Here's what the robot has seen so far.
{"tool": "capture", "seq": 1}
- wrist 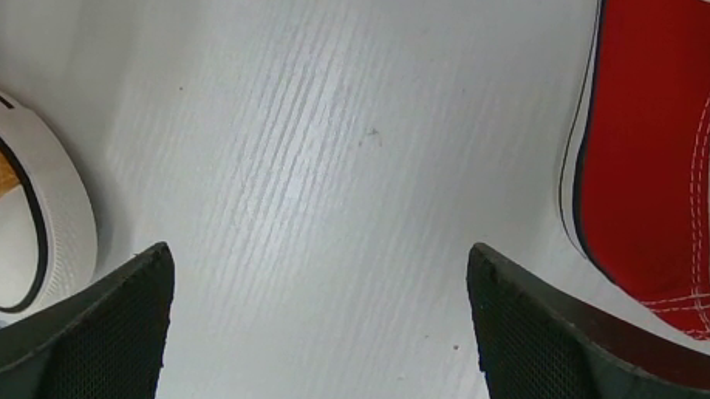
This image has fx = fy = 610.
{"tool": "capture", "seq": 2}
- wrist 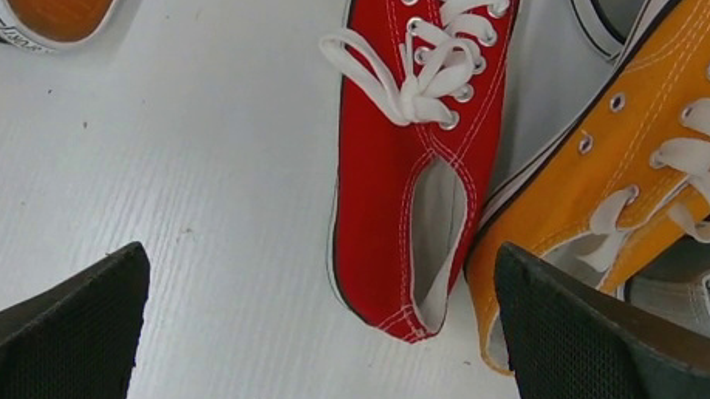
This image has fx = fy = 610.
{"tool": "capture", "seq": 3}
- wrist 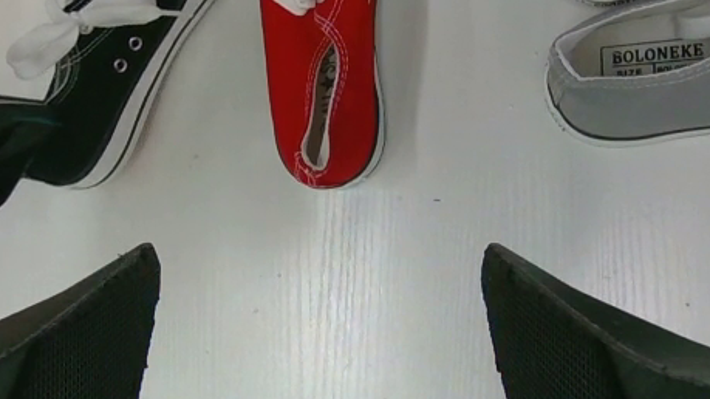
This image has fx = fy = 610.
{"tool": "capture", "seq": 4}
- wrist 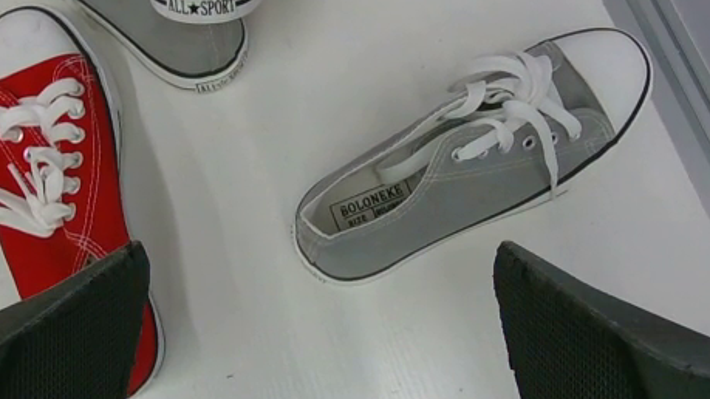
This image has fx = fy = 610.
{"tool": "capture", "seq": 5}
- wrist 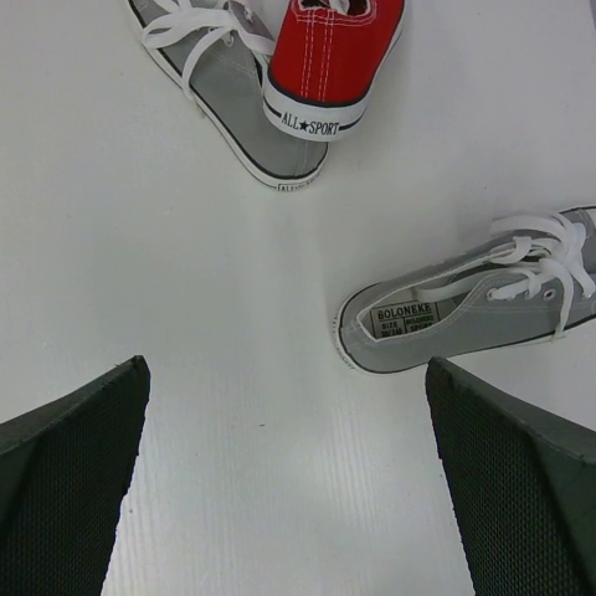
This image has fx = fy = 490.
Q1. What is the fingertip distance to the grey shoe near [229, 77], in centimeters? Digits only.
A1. 27.7

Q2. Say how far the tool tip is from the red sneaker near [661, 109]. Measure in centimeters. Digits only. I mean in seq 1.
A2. 11.8

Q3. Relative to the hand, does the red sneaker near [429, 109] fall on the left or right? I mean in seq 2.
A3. right

